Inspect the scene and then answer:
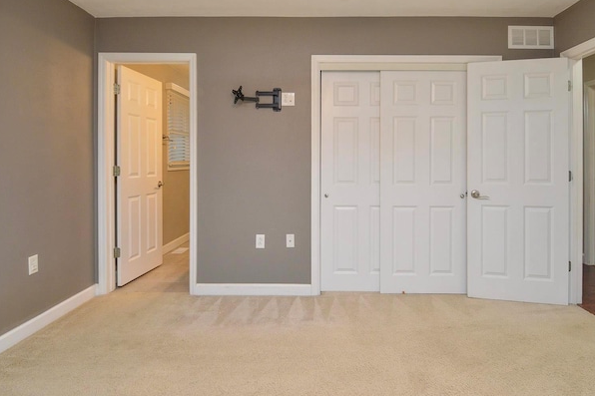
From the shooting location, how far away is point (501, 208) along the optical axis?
11.2 ft

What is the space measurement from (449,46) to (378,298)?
2.23 m

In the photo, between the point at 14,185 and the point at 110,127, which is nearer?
the point at 14,185

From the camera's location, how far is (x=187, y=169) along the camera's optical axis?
6258 millimetres

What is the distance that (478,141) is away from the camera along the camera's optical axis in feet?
11.3

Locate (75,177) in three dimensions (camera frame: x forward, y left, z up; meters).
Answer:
(3.34, 1.77, 0.17)

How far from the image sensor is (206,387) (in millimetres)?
2072

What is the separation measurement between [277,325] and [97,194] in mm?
1991

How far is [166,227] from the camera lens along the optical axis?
5482mm

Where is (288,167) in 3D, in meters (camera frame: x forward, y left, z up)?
(3.62, 0.08, 0.27)

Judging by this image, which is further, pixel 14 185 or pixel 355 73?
pixel 355 73

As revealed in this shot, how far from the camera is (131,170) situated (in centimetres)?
396

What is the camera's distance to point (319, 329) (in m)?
2.84

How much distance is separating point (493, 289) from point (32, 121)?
3.71 meters

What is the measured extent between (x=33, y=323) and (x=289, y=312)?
1.75 meters

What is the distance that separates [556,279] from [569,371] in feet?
4.30

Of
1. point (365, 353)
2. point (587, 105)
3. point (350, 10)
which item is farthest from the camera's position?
point (587, 105)

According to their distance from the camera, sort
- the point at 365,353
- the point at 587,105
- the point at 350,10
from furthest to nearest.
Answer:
the point at 587,105, the point at 350,10, the point at 365,353

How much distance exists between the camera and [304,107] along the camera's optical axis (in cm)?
360

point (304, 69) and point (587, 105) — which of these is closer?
point (304, 69)

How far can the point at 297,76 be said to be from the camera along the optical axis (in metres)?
3.60

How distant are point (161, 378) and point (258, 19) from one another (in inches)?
113

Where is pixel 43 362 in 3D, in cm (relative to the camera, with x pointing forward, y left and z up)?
(235, 144, -93)
